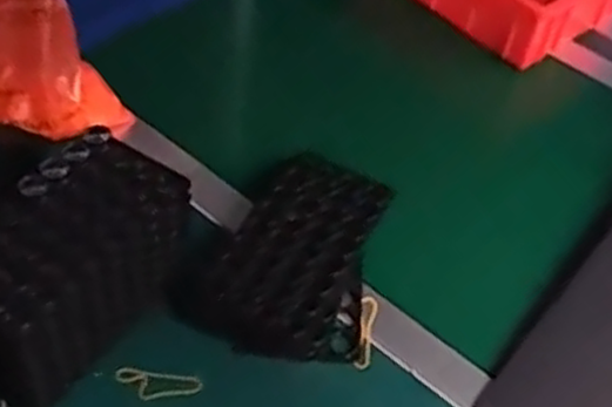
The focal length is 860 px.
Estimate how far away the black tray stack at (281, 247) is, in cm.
75.7
